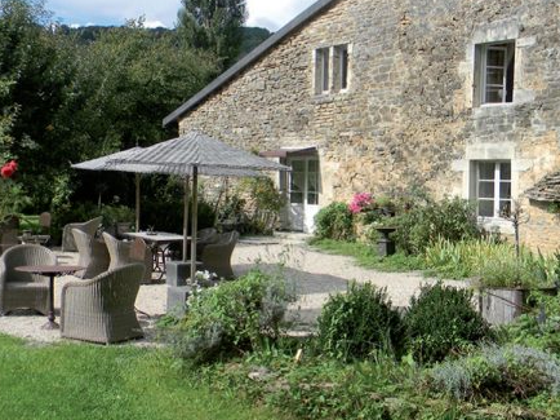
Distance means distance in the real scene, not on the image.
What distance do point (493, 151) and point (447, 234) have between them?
1.88 meters

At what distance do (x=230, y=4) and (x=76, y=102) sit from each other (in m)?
18.5

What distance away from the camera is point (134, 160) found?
359 inches

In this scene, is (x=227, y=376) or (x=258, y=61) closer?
(x=227, y=376)

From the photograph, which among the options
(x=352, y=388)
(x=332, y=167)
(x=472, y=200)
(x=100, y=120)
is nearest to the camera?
(x=352, y=388)

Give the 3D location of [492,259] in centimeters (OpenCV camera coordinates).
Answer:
(333, 77, 1117)

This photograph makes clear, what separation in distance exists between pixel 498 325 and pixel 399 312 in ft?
4.85

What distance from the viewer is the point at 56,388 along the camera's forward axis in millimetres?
5456

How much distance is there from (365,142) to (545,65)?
4.71 meters

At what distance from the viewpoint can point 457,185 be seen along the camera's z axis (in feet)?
47.9

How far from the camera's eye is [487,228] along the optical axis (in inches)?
543

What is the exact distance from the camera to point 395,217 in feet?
48.2

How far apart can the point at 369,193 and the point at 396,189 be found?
84 centimetres

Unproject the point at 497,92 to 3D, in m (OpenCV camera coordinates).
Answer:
(4.43, -2.39, 14.39)

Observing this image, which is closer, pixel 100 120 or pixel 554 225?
pixel 554 225

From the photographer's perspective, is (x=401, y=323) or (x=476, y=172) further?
(x=476, y=172)

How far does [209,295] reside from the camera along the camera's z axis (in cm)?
647

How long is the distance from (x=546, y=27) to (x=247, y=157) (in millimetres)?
6900

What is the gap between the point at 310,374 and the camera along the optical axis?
5.45 metres

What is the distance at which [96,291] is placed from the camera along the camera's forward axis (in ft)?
22.9

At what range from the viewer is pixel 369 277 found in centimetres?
1171

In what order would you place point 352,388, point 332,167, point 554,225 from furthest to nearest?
point 332,167
point 554,225
point 352,388

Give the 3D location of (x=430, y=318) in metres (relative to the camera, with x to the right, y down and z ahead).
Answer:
(1.27, 0.91, 6.01)
